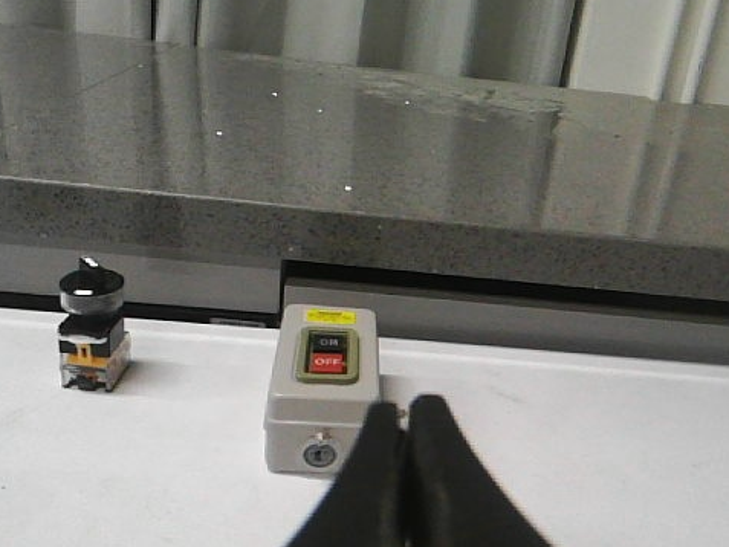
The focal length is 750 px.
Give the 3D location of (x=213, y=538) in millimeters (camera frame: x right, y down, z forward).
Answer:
(-70, 123, 360)

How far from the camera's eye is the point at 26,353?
19.12 inches

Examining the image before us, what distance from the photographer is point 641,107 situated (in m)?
1.007

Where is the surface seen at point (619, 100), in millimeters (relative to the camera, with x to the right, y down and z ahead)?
(364, -248, 1056)

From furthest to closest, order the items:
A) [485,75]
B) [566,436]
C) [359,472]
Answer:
[485,75], [566,436], [359,472]

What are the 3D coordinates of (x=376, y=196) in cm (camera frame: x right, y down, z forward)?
(0.9, -5.6, 54.0)

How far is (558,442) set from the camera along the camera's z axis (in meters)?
0.453

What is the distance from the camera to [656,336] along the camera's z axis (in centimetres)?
55.2

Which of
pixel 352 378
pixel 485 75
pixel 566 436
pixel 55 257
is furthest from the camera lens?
pixel 485 75

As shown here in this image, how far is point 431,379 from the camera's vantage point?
50.3 cm

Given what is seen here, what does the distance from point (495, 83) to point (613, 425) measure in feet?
2.335

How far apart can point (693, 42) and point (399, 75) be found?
0.434 m

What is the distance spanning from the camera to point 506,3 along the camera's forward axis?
1091 millimetres

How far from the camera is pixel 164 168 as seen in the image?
0.550 metres

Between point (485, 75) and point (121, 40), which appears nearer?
point (121, 40)

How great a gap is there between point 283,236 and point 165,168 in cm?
11.0

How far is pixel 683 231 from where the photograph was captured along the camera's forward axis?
0.536m

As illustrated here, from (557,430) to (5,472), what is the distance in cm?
30.6

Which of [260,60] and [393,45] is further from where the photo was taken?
[393,45]

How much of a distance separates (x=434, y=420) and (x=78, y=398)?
1.281ft

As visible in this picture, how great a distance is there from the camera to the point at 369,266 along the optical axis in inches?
20.32

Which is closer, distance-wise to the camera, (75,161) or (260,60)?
(75,161)

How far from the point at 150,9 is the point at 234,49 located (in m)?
0.123
